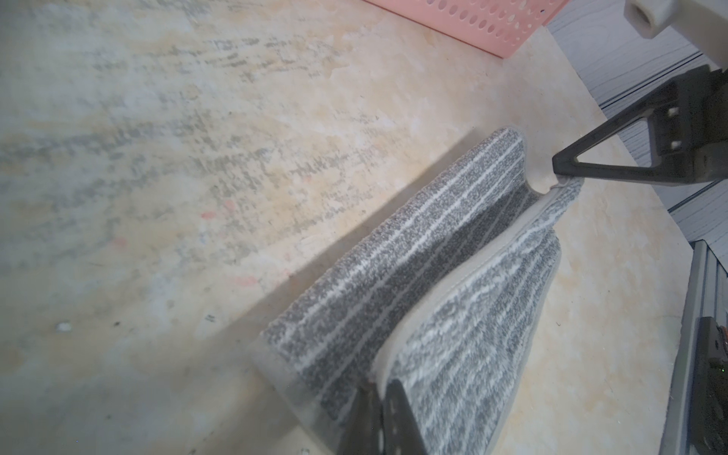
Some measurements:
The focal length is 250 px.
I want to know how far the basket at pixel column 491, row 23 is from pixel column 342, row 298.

329 millimetres

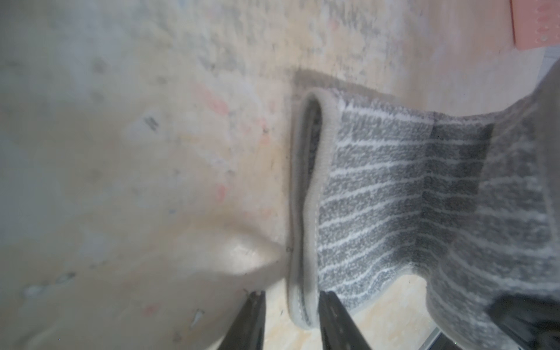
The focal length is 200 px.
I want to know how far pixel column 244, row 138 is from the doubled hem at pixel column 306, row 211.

39 millimetres

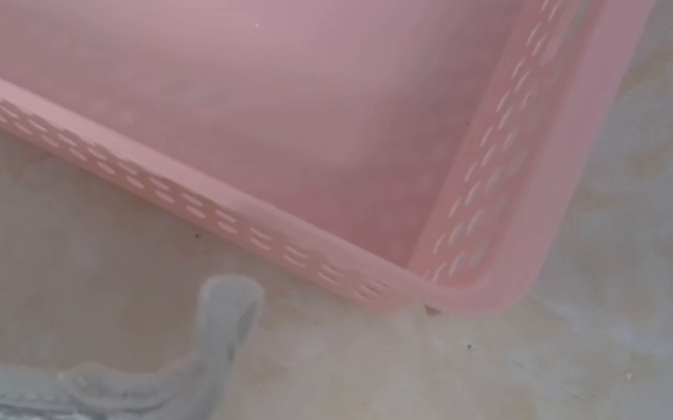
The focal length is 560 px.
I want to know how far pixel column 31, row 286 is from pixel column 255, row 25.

155 millimetres

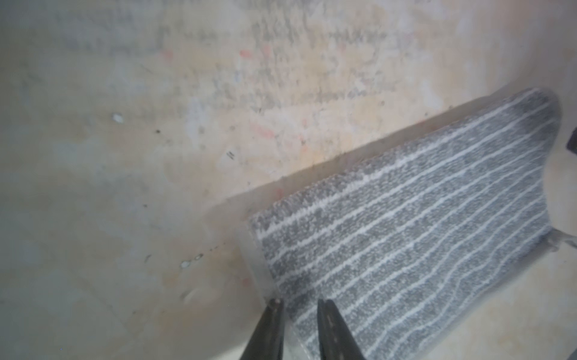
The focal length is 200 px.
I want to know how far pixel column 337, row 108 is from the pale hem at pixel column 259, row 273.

93 millimetres

